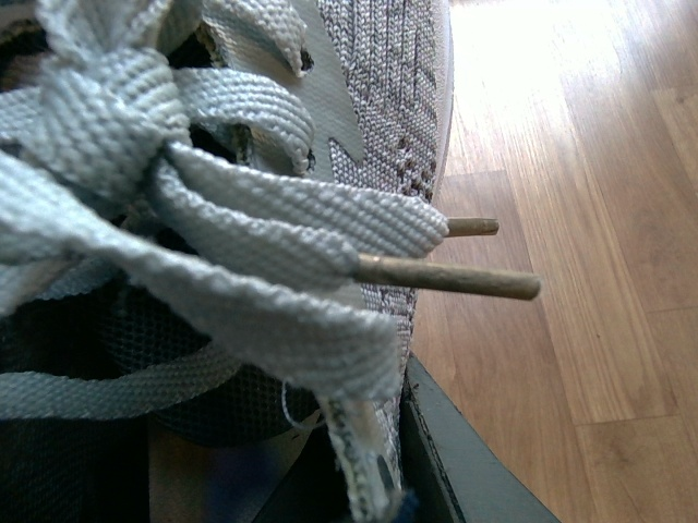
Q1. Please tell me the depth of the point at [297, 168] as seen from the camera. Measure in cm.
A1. about 7.1 cm

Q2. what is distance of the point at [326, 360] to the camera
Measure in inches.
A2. about 2.6 in

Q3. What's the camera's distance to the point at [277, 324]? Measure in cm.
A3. about 6.3 cm

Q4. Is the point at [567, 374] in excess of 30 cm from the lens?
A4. yep

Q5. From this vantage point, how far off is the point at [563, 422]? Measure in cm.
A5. about 48.9 cm

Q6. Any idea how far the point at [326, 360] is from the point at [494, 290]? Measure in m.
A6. about 0.029 m

